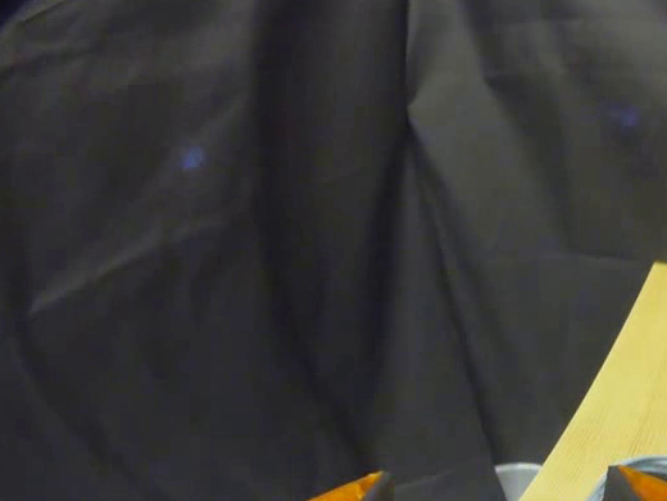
**Question:** So how far away from us is the spot at pixel [394, 21] in this picture (inches)? Round it.
**Answer:** 22 in

**Question:** Of the two, the spot at pixel [585, 3] and the spot at pixel [552, 429], which is closest to the camera?
**Answer:** the spot at pixel [585, 3]

**Question:** Less than 7.9 in from the camera: is that where the spot at pixel [521, 8] is?
**Answer:** no

**Question:** how far away is the spot at pixel [448, 437] from the camera in this shot
(Unit: inches) Round it.
**Answer:** 29 in

**Question:** Estimate depth: the spot at pixel [213, 100]. (Unit: inches) Round it.
**Answer:** 20 in

**Question:** Estimate the distance from the camera to the spot at pixel [493, 357]. (Unit: inches) Round it.
**Answer:** 30 in

**Question:** How far is the spot at pixel [394, 21] from the spot at pixel [521, 8] (inches)? Round it.
**Answer:** 8 in

